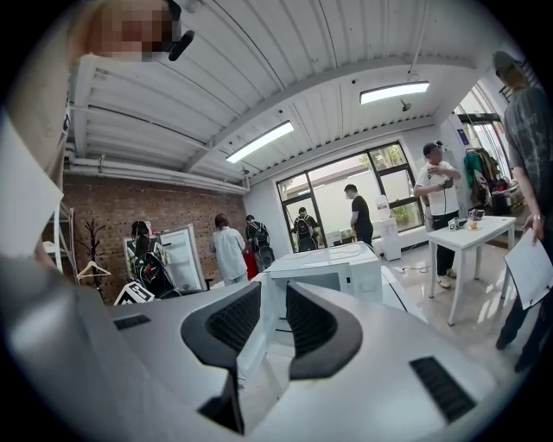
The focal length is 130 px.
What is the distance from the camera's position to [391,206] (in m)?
2.66

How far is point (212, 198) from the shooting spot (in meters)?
3.04

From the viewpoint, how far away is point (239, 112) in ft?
5.04

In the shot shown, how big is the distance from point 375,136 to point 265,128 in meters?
2.57

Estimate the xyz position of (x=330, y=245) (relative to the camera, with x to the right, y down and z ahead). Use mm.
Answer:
(1285, 647, 3012)

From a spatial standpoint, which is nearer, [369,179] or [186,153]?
[186,153]

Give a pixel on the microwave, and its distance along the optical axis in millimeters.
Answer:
(333, 263), 440 millimeters

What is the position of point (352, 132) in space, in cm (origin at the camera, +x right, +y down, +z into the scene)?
(176.1, -203.0, 247.4)

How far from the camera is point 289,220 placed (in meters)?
3.77

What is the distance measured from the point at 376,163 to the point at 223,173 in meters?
3.97

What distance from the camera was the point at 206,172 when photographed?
2.89 m

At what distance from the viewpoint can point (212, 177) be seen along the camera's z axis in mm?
3162

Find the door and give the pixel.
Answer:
[263, 320]

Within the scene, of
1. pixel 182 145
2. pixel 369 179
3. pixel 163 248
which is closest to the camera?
pixel 163 248

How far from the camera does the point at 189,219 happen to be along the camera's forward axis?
239.0 cm

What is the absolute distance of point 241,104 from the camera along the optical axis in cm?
141.0

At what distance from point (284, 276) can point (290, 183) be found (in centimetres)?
347.3

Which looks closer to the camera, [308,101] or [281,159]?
[308,101]

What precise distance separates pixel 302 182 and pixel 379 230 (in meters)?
2.29
